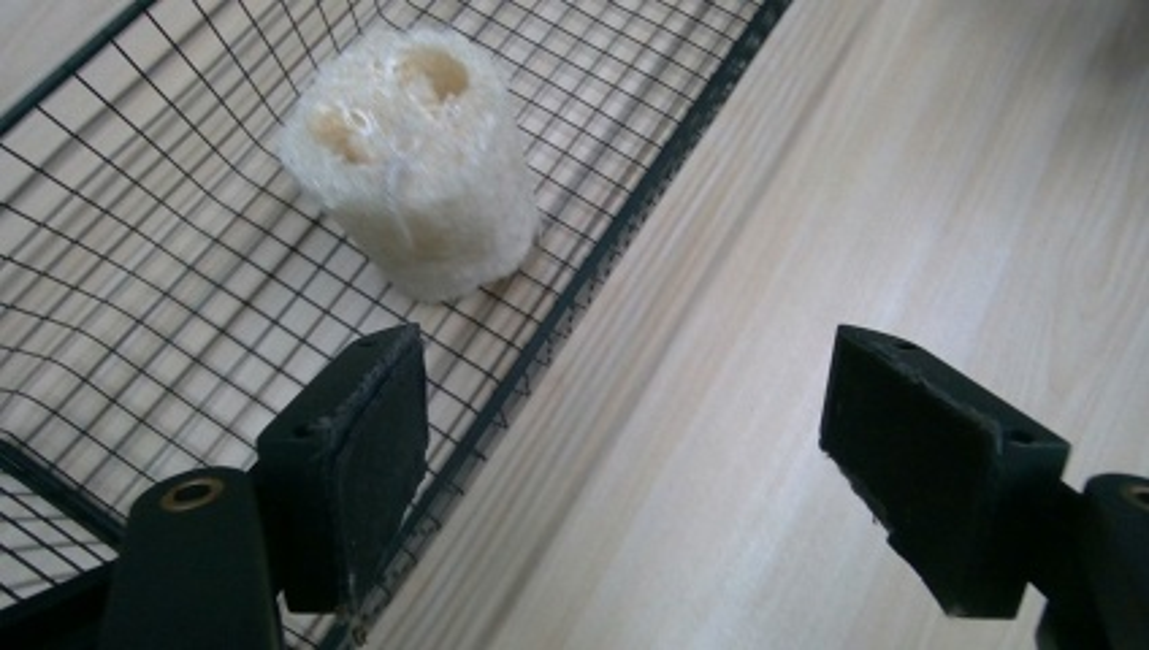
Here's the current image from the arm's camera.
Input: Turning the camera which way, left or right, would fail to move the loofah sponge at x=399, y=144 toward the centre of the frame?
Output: Right
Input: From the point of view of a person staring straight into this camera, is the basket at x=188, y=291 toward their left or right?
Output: Right
